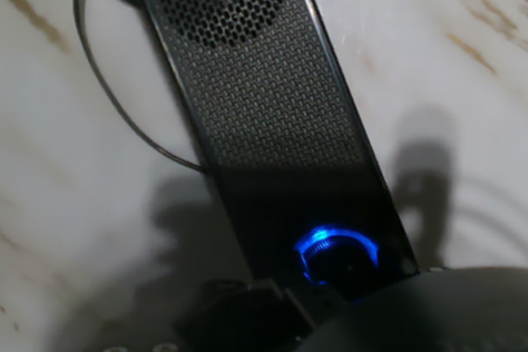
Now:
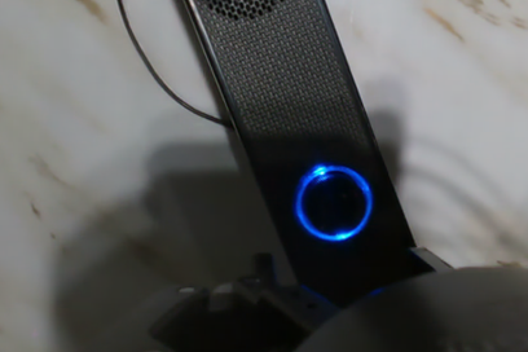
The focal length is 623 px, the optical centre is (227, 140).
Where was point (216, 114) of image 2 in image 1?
[195, 160]
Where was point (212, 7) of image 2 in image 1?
[184, 32]
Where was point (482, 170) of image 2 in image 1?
[519, 228]
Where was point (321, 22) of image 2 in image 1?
[319, 50]
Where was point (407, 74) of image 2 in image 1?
[425, 113]
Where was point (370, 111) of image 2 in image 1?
[382, 158]
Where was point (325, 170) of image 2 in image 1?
[326, 234]
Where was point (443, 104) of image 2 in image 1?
[470, 148]
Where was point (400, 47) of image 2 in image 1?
[417, 80]
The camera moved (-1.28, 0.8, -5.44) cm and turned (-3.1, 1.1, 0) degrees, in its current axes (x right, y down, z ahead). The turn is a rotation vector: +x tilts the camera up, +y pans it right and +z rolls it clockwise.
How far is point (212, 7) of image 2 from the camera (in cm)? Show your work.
In image 1: (184, 32)
Lens distortion: small
Without the rotation = (184, 32) rotated by (3.1, -1.1, 0) degrees = (171, -3)
Shift in x = 171 − 212 = -41 px
Pixels from centre = 171 − 227 = -56 px
Depth = (focal length × move right − pixels from centre × move ahead) / shift = (623 × (-1.28) − (-56) × (-5.44)) / (-41) = (-797.44 − 304.64) / (-41) = -1102.08 / (-41) = 26.9 cm
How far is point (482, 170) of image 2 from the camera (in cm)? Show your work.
In image 1: (519, 228)
Lens distortion: small
Without the rotation = (519, 228) rotated by (3.1, -1.1, 0) degrees = (503, 193)
Shift in y = 193 − 170 = 23 px
Pixels from centre = 193 − 140 = 53 px
Depth = (focal length × move down − pixels from centre × move ahead) / shift = (623 × 0.8 − 53 × (-5.44)) / 23 = (498.4 − (-288.32)) / 23 = 786.72 / 23 = 34.2 cm
